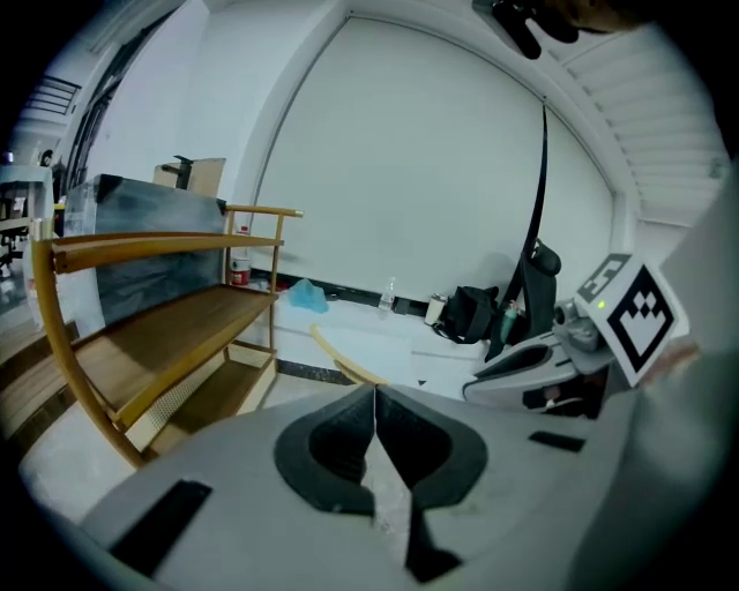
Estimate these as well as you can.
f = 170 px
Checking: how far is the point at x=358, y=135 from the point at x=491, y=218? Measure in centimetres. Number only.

92.6

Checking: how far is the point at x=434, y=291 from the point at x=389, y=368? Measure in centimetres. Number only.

92.9

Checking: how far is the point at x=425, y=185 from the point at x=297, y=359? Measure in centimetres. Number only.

115.3

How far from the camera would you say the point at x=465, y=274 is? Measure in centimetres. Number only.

100.9

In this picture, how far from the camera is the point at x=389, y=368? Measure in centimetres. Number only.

16.8

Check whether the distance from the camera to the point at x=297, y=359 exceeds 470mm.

yes

